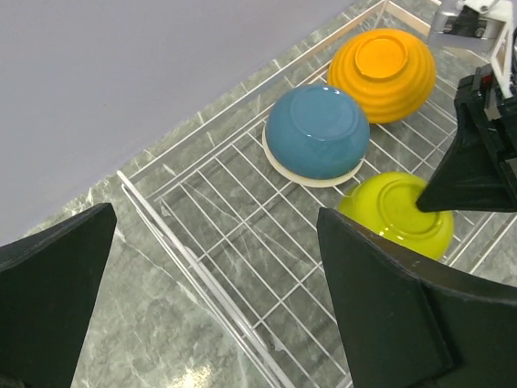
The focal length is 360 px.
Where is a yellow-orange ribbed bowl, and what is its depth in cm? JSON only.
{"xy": [383, 68], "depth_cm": 39.9}
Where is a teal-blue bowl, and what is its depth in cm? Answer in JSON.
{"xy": [316, 130], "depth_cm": 36.7}
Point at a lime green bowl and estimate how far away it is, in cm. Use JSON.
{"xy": [381, 203], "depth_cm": 33.6}
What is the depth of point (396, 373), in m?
0.081
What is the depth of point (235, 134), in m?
0.489
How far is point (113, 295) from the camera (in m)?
0.393
